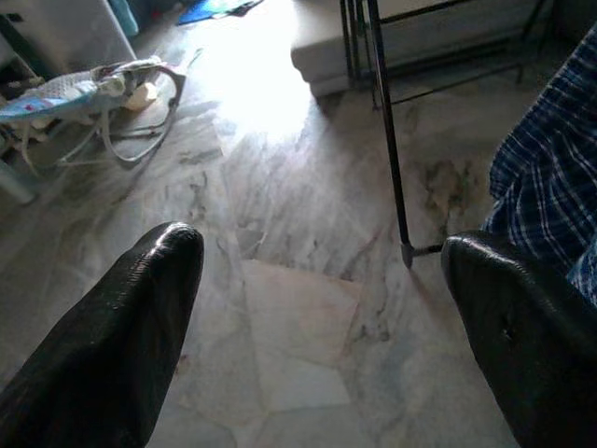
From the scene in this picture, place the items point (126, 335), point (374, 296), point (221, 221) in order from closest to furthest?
point (126, 335)
point (374, 296)
point (221, 221)

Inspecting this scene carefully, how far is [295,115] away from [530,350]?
1339 mm

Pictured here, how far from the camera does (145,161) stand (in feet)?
4.53

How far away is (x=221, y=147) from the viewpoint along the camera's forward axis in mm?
1323

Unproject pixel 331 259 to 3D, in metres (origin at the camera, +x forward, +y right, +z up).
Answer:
(0.903, 0.069, -0.088)

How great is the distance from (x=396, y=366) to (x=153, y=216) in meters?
0.84

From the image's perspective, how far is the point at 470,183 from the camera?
95.0 centimetres

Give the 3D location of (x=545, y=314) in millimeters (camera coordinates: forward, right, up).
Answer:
(62, 40, -15)

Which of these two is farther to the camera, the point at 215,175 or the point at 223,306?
the point at 215,175

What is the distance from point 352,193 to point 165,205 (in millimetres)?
588

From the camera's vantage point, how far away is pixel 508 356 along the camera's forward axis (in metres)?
0.07

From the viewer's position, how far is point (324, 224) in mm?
979

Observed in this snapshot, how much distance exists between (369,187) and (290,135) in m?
0.38

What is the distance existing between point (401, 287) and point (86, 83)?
4.697 ft

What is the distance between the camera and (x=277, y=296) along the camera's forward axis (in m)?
0.88

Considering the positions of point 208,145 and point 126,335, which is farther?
point 208,145

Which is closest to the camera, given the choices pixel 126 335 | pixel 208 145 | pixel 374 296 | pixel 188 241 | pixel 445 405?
pixel 126 335

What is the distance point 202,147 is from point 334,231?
0.66 meters

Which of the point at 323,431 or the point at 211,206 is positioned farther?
the point at 211,206

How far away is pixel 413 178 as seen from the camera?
100.9cm

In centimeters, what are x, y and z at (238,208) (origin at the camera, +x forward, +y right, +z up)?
(109.8, -18.7, 4.2)

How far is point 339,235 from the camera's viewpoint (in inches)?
37.19

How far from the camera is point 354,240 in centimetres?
92.3
